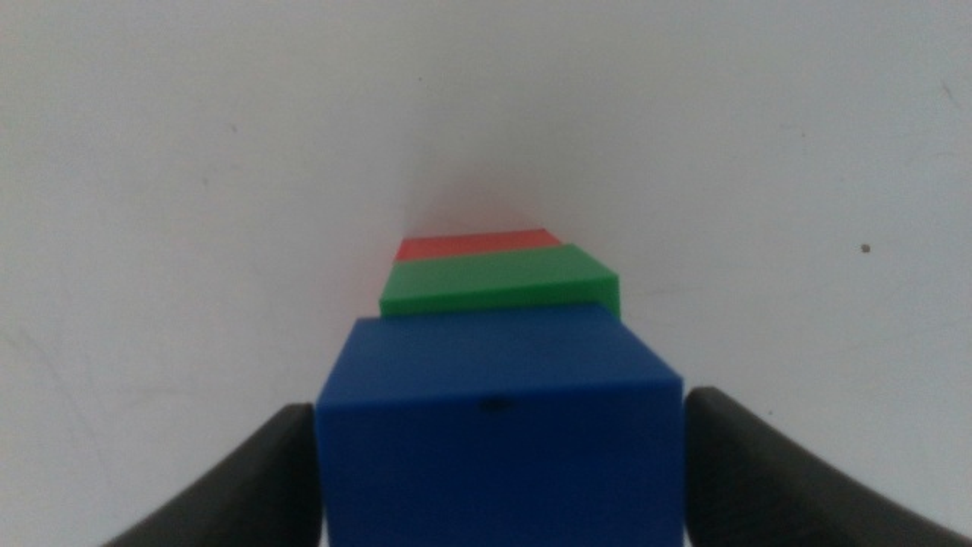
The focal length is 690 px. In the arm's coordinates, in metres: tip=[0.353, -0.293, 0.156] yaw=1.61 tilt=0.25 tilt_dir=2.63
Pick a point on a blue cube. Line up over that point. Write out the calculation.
Blue cube: at (498, 441)
Where the gripper would land: (508, 453)
Offset right in the image ≈ -0.002 m
Offset up in the image ≈ 0.004 m
Image right, in the arm's axes = (cos(yaw), sin(yaw)) = (cos(1.61), sin(1.61)) = (-0.039, 0.999)
Image up, in the arm's axes = (-sin(yaw), cos(yaw)) = (-0.999, -0.039)
Move = offset right · image right + offset up · image up = -0.002 · (-0.039, 0.999) + 0.004 · (-0.999, -0.039) = (-0.004, -0.002) m
Goal = tip + move = (0.353, -0.293) + (-0.004, -0.002) = (0.349, -0.295) m
Distance to move = √((-0.004)² + (-0.002)²) = 0.004 m
Lined up before the move (within 0.02 m)? 0.004 < 0.02, so yes
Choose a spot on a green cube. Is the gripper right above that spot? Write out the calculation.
Green cube: at (501, 281)
Where the gripper would land: (508, 453)
Offset right in the image ≈ 0.009 m
Offset up in the image ≈ 0.020 m
Image right, in the arm's axes = (cos(yaw), sin(yaw)) = (cos(1.61), sin(1.61)) = (-0.039, 0.999)
Image up, in the arm's axes = (-sin(yaw), cos(yaw)) = (-0.999, -0.039)
Move = offset right · image right + offset up · image up = 0.009 · (-0.039, 0.999) + 0.020 · (-0.999, -0.039) = (-0.020, 0.008) m
Goal = tip + move = (0.353, -0.293) + (-0.020, 0.008) = (0.333, -0.285) m
Distance to move = √((-0.020)² + 0.008²) = 0.022 m
Lined up (within 0.02 m)? 0.022 ≥ 0.02, so no
